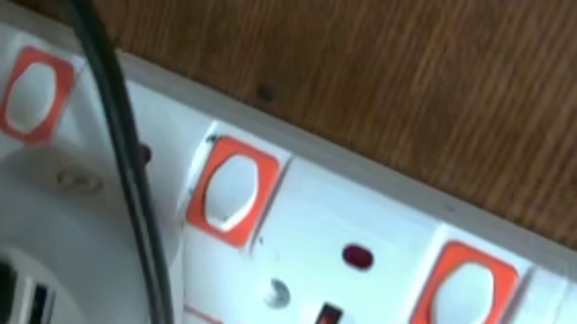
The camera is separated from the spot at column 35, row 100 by 16 cm.
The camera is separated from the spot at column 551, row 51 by 14 cm.
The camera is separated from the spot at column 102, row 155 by 15 cm.
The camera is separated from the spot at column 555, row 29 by 14 cm.
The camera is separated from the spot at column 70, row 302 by 12 cm.
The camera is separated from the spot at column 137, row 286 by 13 cm.
